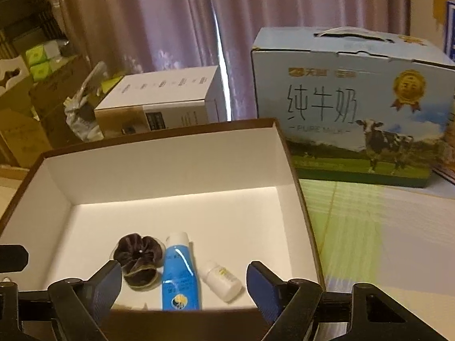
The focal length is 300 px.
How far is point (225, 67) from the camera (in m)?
1.31
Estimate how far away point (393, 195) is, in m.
0.37
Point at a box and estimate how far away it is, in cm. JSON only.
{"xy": [360, 102], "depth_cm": 31.4}
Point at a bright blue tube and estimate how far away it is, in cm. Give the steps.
Location: (179, 278)
Endpoints: (163, 271), (194, 271)
Apparent span = 194 − 163 = 31 px
Physical span ≈ 3.7 cm
Distance = focal length × physical span / apparent span = 300 × 3.7 / 31 = 35.8 cm
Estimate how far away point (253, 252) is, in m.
0.36
